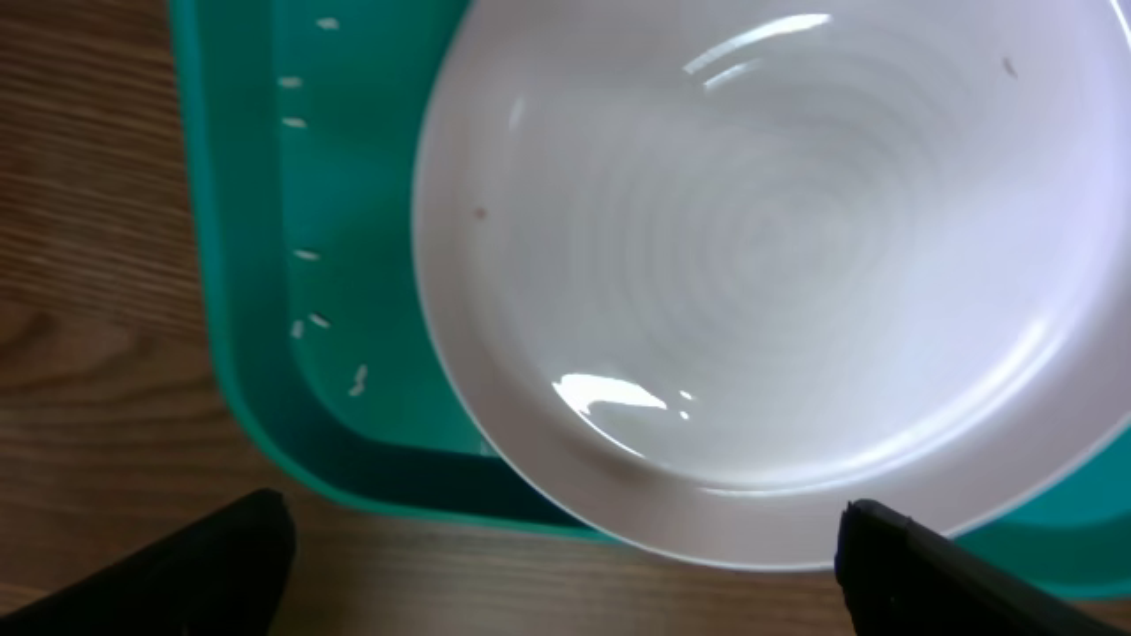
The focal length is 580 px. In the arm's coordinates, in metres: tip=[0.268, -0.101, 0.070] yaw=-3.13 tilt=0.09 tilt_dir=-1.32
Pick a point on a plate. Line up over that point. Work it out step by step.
Plate: pixel (771, 218)
Going straight down, the gripper lands at: (569, 345)
Offset right in the image ≈ 0.051 m
Offset up in the image ≈ 0.037 m
Image right, in the arm's axes = (cos(yaw), sin(yaw)) = (cos(-3.13), sin(-3.13)) = (-1.000, -0.012)
Image up, in the arm's axes = (-sin(yaw), cos(yaw)) = (0.012, -1.000)
Move = offset right * image right + offset up * image up = 0.051 * (-1.000, -0.012) + 0.037 * (0.012, -1.000) = (-0.051, -0.038) m
New position = tip + move = (0.268, -0.101) + (-0.051, -0.038) = (0.217, -0.139) m
Length of the move = sqrt((-0.051)^2 + (-0.038)^2) = 0.064 m
Lined up before the move (within 0.02 m)? 0.064 >= 0.02, so no
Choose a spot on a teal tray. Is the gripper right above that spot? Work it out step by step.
Teal tray: pixel (308, 73)
Going straight down, the gripper lands at: (569, 345)
Offset right in the image ≈ -0.065 m
Offset up in the image ≈ 0.071 m
Image right, in the arm's axes = (cos(yaw), sin(yaw)) = (cos(-3.13), sin(-3.13)) = (-1.000, -0.012)
Image up, in the arm's axes = (-sin(yaw), cos(yaw)) = (0.012, -1.000)
Move = offset right * image right + offset up * image up = -0.065 * (-1.000, -0.012) + 0.071 * (0.012, -1.000) = (0.066, -0.070) m
New position = tip + move = (0.268, -0.101) + (0.066, -0.070) = (0.334, -0.171) m
Length of the move = sqrt(0.066^2 + (-0.070)^2) = 0.096 m
Lined up (within 0.02 m)? 0.096 >= 0.02, so no
